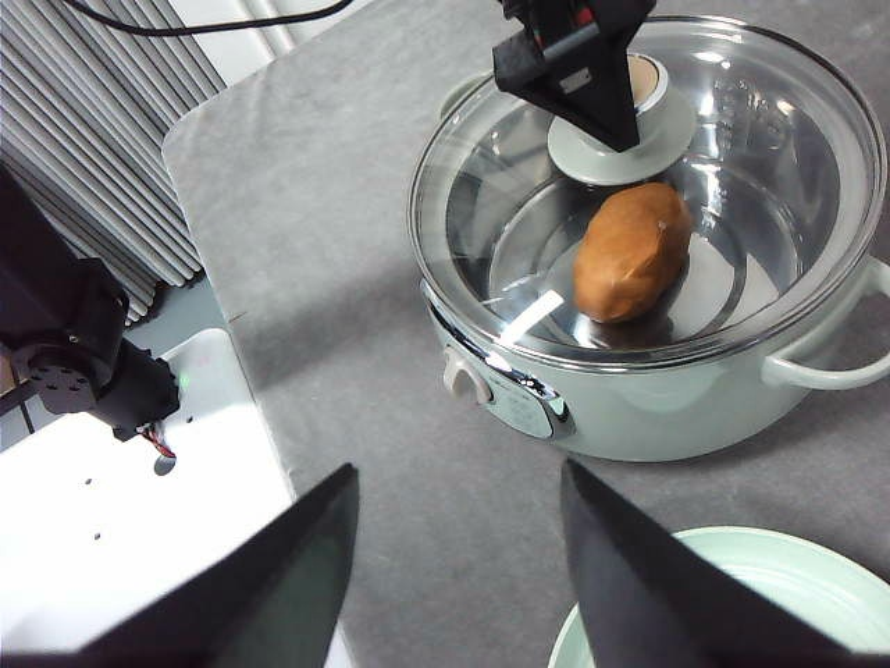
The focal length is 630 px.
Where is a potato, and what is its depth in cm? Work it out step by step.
Position in the image: (633, 251)
Opposite edges: (585, 314), (677, 192)
Span in pixels = sqrt((677 - 585)^2 + (314 - 192)^2) = 153 px
Physical span ≈ 9.0 cm
Depth = focal length * physical span / span in pixels = 630 * 9.0 / 153 = 37.1 cm
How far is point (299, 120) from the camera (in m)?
0.674
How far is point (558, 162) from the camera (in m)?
0.317
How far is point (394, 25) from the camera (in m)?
0.716
